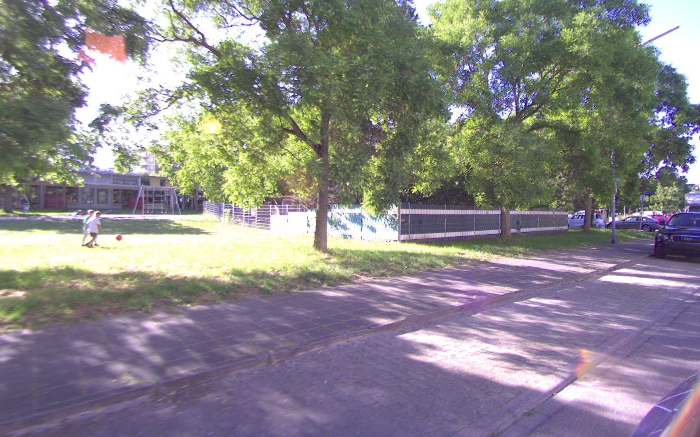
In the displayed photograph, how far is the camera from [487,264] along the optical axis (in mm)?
9722

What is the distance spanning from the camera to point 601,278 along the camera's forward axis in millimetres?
9267

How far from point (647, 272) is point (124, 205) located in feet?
186

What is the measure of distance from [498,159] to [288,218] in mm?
14107

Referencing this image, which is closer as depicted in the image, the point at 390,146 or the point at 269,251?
the point at 390,146

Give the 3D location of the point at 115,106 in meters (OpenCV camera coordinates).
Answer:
(-5.74, -2.64, 9.62)

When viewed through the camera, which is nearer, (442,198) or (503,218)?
(503,218)

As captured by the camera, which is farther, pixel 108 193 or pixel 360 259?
pixel 108 193

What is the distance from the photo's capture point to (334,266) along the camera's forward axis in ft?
27.6

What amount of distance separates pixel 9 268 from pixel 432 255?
9.29 meters

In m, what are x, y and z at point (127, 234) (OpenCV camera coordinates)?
(-10.82, 0.76, 19.20)

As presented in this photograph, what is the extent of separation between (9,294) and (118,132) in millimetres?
6024

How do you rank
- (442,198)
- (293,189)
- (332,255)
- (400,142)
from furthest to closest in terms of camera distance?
1. (442,198)
2. (293,189)
3. (332,255)
4. (400,142)

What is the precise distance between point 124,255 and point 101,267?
71.5 inches

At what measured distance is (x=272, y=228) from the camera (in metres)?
25.7

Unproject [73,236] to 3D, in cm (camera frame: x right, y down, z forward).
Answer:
(-1250, 76, 1788)

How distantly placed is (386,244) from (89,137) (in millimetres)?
9168

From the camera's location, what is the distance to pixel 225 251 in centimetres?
1047

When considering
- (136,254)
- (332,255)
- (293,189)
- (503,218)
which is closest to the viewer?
(332,255)

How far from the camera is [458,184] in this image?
19518mm

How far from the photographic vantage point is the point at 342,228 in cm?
1900

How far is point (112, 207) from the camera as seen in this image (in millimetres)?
46315

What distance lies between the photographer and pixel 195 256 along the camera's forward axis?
31.9 ft
